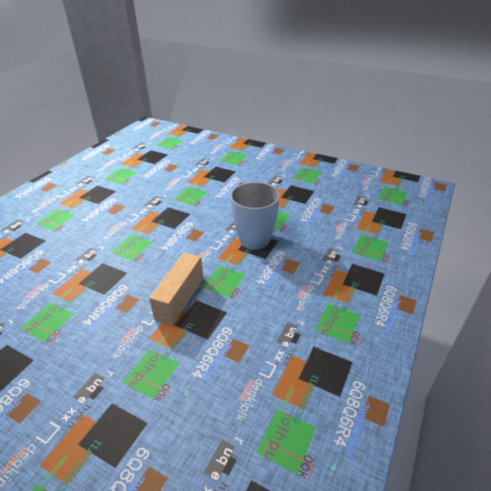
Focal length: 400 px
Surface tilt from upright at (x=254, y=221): 4 deg
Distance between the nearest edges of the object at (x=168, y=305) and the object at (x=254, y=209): 106 mm
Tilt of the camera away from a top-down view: 51 deg
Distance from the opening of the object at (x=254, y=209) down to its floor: 108 mm
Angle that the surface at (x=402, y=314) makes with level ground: 0 deg
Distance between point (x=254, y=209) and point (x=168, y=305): 235 mm
